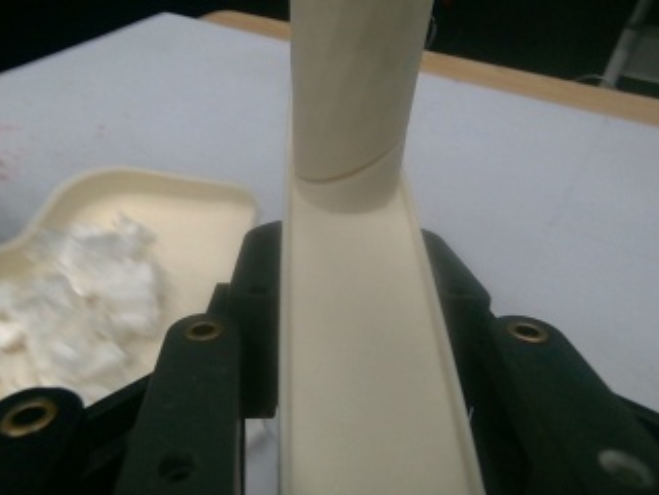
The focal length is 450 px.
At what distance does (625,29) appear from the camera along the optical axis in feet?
4.472

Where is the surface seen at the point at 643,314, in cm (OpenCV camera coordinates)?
(14.5, 3.1, 21.6)

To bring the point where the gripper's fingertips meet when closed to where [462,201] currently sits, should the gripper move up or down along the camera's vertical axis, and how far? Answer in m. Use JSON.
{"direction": "up", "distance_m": 0.035}

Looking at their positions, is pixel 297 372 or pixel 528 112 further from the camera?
pixel 528 112

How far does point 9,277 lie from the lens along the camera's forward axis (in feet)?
0.655

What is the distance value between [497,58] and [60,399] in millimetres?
1898

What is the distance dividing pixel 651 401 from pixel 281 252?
0.175 meters

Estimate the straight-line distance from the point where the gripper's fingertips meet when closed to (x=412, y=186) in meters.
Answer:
0.187

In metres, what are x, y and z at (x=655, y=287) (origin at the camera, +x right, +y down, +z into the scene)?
(0.159, 0.020, 0.228)

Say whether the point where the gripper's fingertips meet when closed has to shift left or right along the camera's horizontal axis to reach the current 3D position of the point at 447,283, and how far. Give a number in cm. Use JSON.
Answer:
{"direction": "right", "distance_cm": 2.1}

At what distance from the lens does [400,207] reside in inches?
3.94

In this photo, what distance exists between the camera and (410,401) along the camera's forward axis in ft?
0.222

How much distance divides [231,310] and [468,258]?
185 millimetres

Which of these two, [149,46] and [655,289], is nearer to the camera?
[655,289]

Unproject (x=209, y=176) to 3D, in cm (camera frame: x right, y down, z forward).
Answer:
(-8.1, -4.8, 29.7)

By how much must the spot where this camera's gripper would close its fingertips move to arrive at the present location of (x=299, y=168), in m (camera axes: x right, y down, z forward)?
(-0.009, -0.024, -0.012)

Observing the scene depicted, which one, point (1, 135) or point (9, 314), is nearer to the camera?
point (9, 314)

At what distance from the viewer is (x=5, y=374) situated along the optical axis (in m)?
0.171

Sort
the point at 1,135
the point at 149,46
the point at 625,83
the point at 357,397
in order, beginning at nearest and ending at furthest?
the point at 357,397, the point at 1,135, the point at 149,46, the point at 625,83

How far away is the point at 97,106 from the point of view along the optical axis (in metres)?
0.375

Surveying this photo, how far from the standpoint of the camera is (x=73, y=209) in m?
0.236

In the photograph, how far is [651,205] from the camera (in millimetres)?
275

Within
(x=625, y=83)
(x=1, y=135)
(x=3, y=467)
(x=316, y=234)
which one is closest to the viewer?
(x=3, y=467)

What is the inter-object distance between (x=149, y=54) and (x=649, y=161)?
1.490ft

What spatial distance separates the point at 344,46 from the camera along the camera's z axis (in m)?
0.076

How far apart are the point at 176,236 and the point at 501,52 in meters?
1.738

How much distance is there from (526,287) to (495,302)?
2.0 cm
